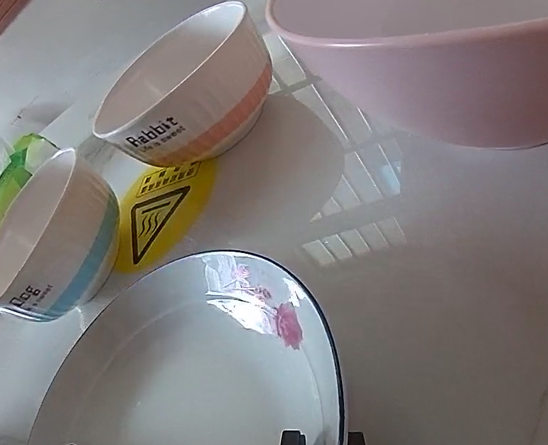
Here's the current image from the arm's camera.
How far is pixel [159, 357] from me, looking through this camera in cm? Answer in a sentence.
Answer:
Relative to the camera, pixel [159, 357] sits at a depth of 18.3 cm.
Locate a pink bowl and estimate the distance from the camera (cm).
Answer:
[482, 35], 8.4 cm
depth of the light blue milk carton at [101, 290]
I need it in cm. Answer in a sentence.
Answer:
I can't see the light blue milk carton here.
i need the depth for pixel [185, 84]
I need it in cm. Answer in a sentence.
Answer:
The depth at pixel [185, 84] is 20.5 cm.
